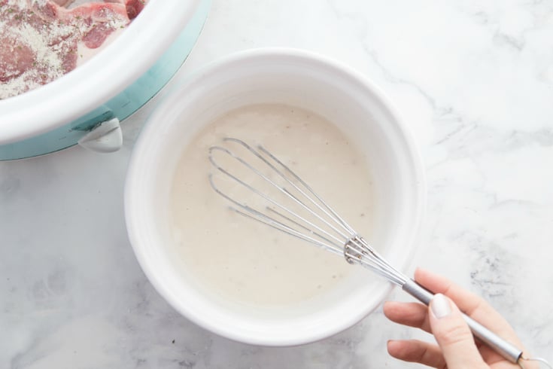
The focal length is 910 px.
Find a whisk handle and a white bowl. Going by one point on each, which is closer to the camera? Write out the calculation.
Whisk handle: pixel (472, 324), depth ≈ 58.2 cm
White bowl: pixel (312, 96), depth ≈ 64.8 cm
Compare the depths: 58.2 < 64.8
Closer: whisk handle
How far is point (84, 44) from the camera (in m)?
0.588
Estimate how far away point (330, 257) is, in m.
0.647
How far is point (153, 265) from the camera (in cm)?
60.4
